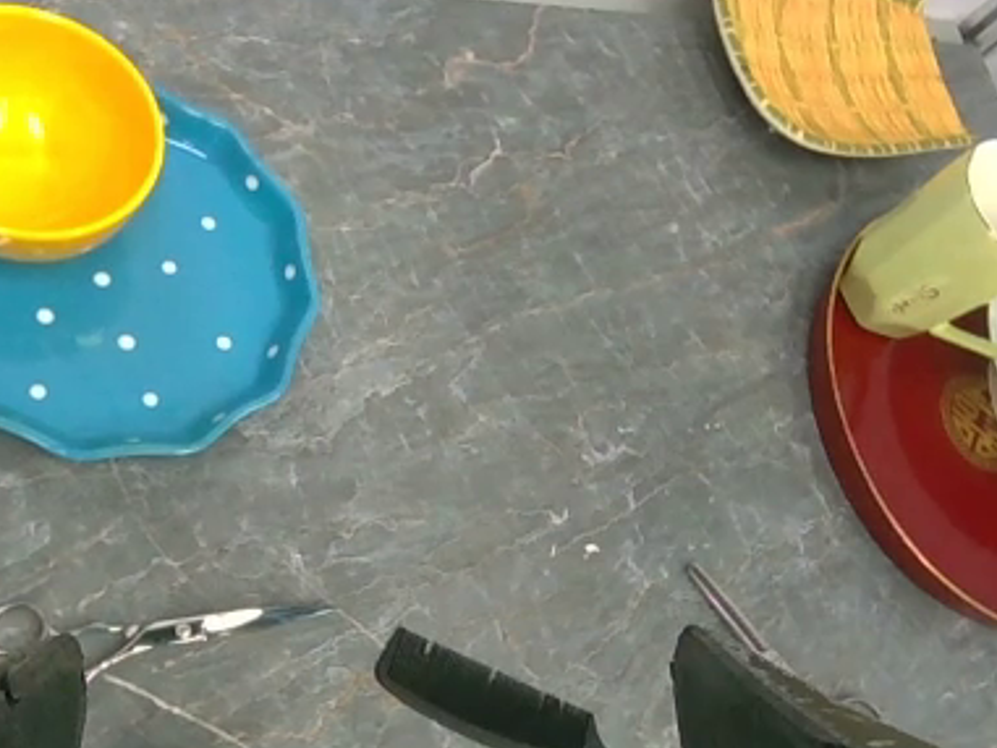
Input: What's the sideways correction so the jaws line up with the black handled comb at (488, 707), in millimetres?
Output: right by 49
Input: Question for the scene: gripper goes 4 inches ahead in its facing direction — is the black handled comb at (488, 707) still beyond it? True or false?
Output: True
